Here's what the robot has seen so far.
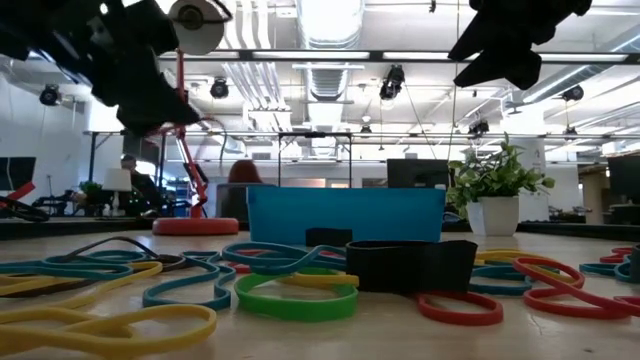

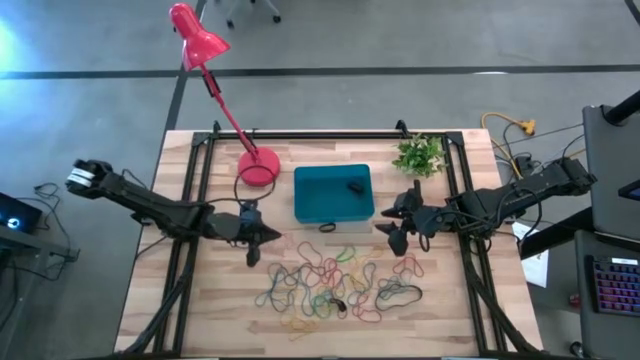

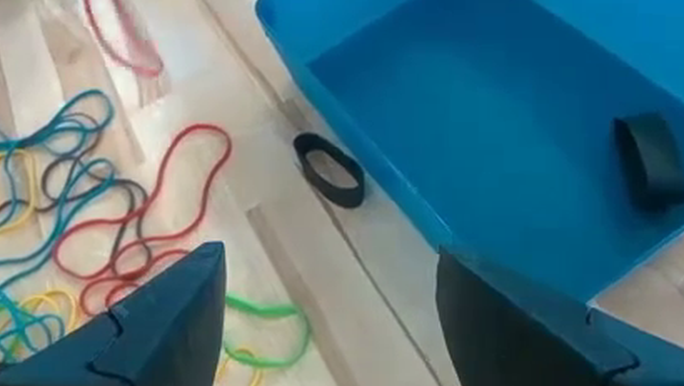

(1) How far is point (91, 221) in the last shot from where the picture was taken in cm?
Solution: 35.6
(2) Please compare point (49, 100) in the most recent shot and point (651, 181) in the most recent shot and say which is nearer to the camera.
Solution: point (651, 181) in the most recent shot
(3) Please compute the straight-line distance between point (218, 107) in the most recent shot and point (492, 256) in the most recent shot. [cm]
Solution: 21.2
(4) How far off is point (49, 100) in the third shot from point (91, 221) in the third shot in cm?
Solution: 13.4
